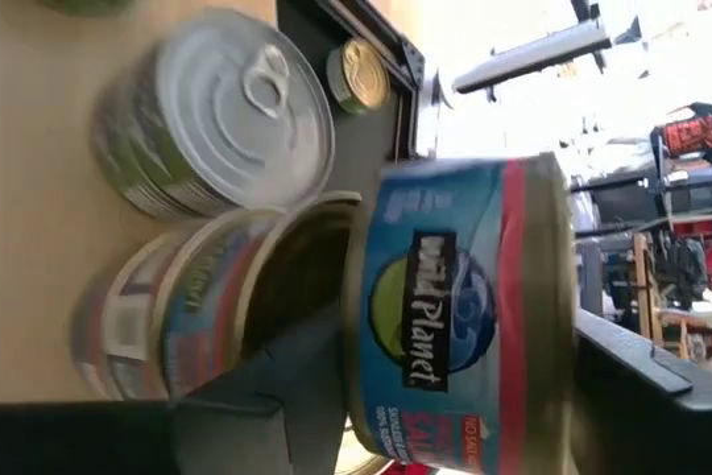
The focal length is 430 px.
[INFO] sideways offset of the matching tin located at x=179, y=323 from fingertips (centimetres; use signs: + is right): -7.4
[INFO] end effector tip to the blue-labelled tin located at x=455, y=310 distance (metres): 0.031
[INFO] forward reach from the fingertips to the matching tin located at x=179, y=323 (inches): 0.2
